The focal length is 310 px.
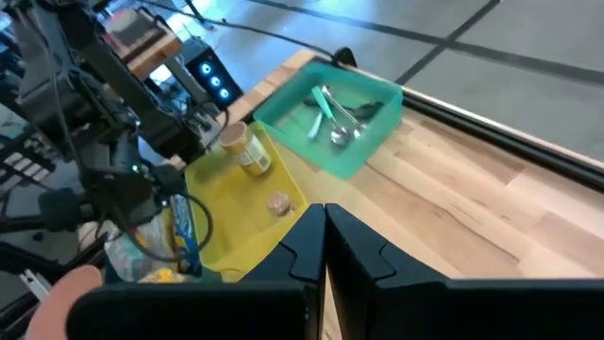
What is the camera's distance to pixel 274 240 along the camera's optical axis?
19.46 inches

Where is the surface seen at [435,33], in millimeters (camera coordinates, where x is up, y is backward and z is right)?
(906, -2061, 914)

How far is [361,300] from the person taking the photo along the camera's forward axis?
7.1 centimetres

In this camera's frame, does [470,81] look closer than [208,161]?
No

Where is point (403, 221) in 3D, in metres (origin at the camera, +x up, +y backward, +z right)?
(-0.078, -0.442, 0.148)

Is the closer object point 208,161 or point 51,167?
point 208,161

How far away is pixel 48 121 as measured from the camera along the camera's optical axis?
0.335m

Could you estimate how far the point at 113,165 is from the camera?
1.109ft

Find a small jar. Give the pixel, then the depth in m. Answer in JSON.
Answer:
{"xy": [243, 148], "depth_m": 0.548}

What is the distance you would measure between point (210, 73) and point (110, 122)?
2.040 metres

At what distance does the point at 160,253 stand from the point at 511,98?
5.585ft

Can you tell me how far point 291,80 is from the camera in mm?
686

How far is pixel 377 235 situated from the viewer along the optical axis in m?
0.081

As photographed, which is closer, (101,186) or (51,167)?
(101,186)

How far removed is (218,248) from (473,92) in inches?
63.76

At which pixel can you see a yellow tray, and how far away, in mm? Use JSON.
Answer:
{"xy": [237, 202], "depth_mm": 602}

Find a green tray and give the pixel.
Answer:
(359, 133)

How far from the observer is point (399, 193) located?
0.472 metres

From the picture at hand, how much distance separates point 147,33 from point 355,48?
1.453 m

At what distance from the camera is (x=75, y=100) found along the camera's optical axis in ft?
1.106
